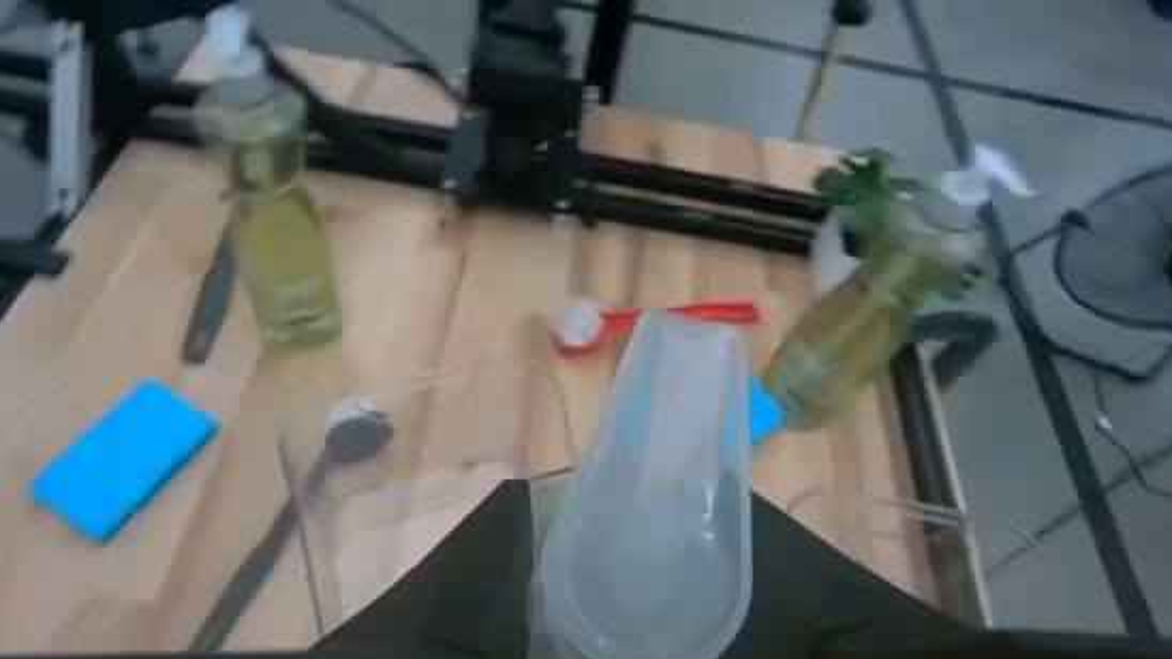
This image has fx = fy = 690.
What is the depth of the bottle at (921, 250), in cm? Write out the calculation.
True span ≈ 23.3 cm
Opposite edges: (783, 408), (1004, 156)
Span in the image = √((1004 − 783)² + (408 − 156)²) = 335 px
Distance = focal length × true span ÷ span in the image = 690 × 23.3 ÷ 335 = 48.0 cm
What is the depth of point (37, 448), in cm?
47.5
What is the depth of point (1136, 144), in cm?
262.1
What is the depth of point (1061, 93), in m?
2.764
